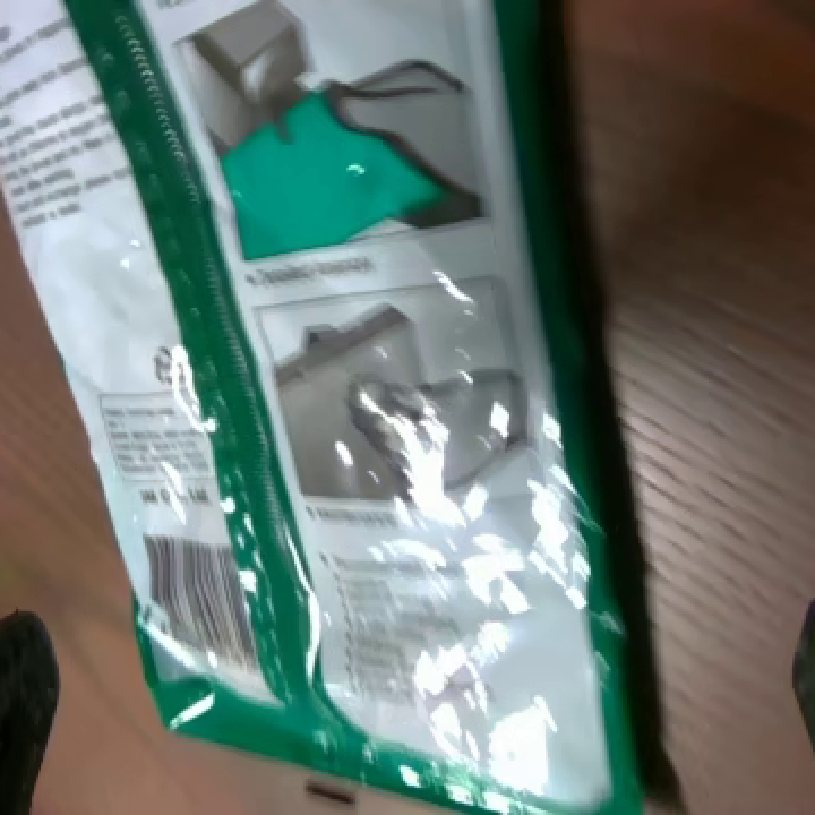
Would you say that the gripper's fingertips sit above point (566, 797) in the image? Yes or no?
Yes.

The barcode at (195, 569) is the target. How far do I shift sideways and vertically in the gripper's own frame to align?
Left 5.2 cm and down 3.9 cm.

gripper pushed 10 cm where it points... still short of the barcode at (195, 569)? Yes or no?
No.

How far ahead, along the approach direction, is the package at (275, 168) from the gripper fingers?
About 5.9 cm.

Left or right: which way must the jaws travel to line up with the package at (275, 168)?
Left.

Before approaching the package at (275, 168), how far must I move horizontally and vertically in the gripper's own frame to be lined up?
Left 2.4 cm and up 5.6 cm.

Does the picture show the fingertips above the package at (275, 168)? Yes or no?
No.

